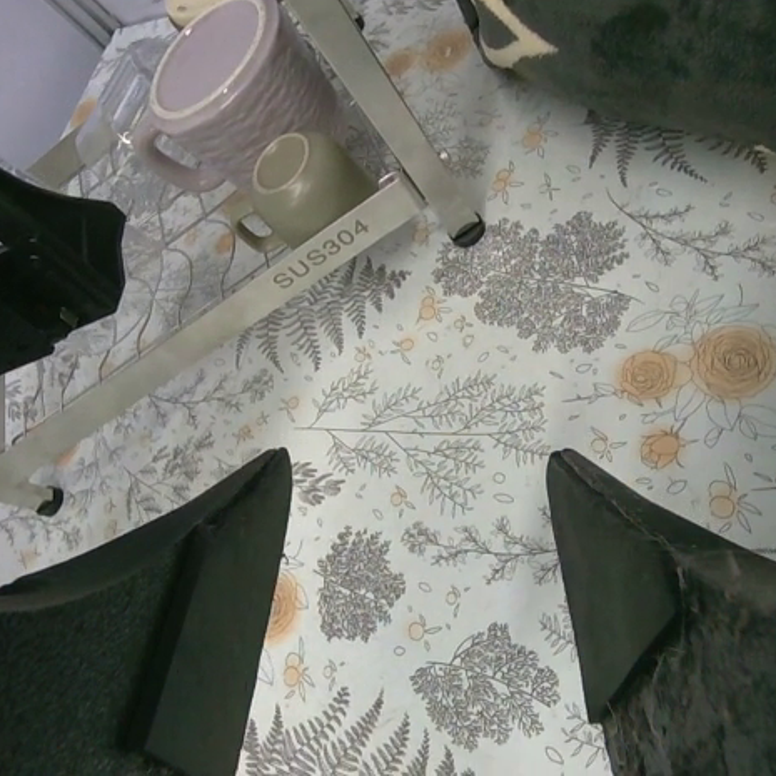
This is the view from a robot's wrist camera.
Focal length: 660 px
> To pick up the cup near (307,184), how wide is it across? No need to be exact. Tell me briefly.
Side to side, the width of the cup near (307,184) is about 6 cm.
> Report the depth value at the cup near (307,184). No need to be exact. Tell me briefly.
From where the picture was taken, the cup near (307,184) is about 35 cm away.
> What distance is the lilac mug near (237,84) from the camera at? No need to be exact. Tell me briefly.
The camera sees the lilac mug near (237,84) at a depth of 35 cm.
